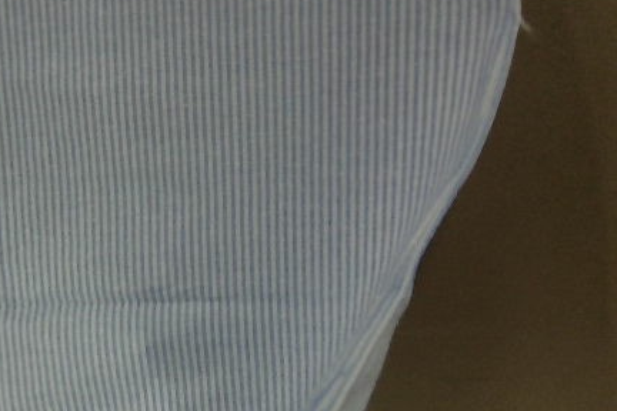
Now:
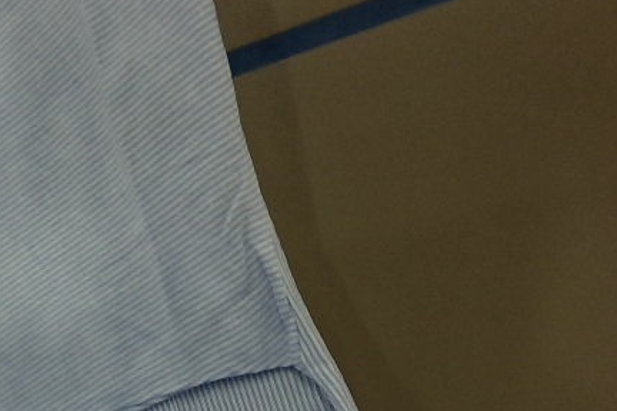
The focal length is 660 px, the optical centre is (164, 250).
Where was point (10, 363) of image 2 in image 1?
out of view
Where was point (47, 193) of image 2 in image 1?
out of view
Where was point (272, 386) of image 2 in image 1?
out of view
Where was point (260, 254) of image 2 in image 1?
out of view
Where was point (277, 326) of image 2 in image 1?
out of view
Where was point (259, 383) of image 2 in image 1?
out of view
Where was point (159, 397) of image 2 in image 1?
out of view
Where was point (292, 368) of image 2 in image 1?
out of view
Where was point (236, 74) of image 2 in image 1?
out of view
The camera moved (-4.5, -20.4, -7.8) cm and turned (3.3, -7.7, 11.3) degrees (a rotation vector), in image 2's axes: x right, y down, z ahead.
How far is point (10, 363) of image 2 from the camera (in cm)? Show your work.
Match in image 1: out of view, so can't triangulate
Depth ≈ 29.6 cm
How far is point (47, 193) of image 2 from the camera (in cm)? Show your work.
Match in image 1: out of view, so can't triangulate
Depth ≈ 28.4 cm
